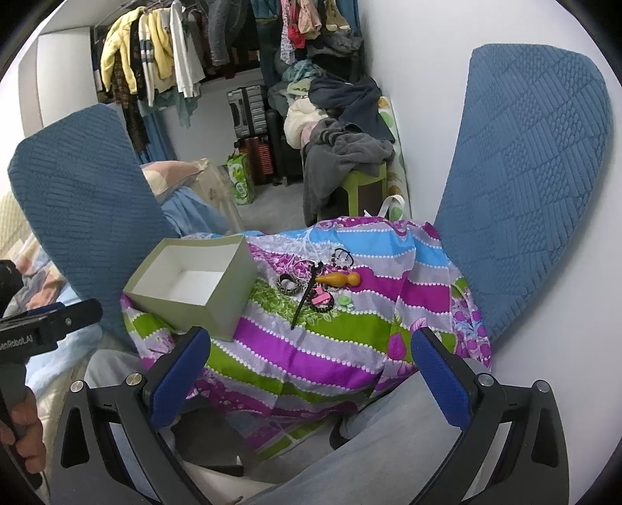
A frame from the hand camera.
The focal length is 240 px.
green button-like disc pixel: (342, 300)
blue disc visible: No.
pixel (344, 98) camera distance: 1000 millimeters.
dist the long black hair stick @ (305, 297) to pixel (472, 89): 554 millimeters.
